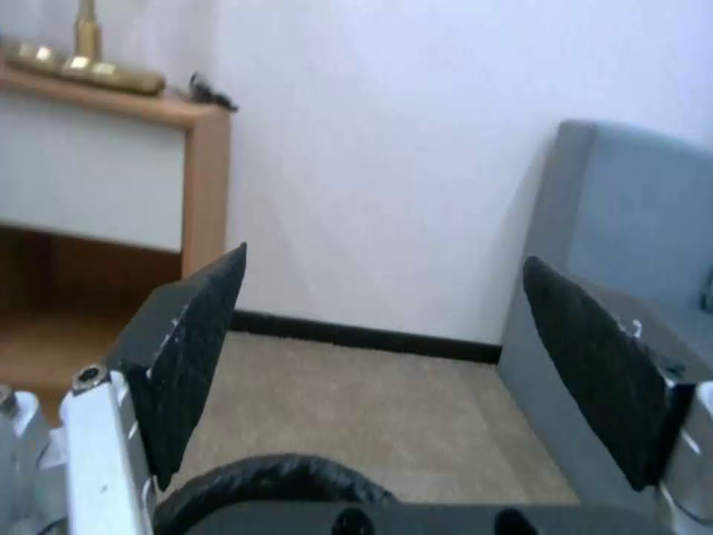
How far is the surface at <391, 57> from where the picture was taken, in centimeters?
85.4 centimeters.
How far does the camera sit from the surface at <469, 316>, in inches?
42.6 inches.
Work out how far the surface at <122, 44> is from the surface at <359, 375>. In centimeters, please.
77.1 centimeters.
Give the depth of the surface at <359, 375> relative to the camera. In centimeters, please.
92.8 centimeters.
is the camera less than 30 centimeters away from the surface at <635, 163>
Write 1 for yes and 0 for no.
0
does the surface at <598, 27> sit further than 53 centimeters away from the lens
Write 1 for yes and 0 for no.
1
